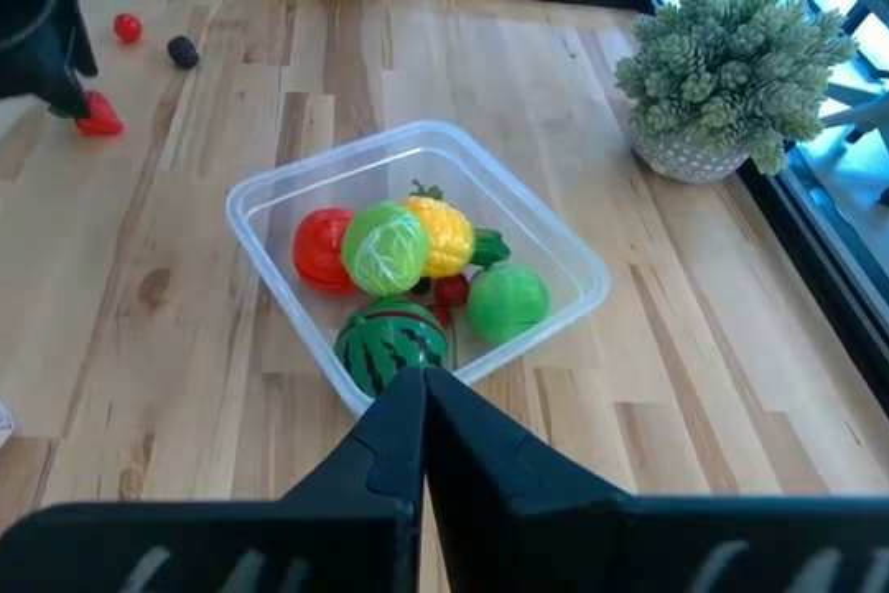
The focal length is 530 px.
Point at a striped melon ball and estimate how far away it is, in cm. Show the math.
Location: (387, 239)
Endpoints: (365, 290), (406, 207)
Size in pixels = √((406 - 365)² + (290 - 207)²) = 93 px
Actual size ≈ 5.1 cm
Depth = focal length × actual size / size in pixels = 530 × 5.1 / 93 = 29.1 cm
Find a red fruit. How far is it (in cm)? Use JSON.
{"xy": [101, 129], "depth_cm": 43.9}
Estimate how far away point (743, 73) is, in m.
0.385
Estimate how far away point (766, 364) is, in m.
0.377
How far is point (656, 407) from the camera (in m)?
0.346
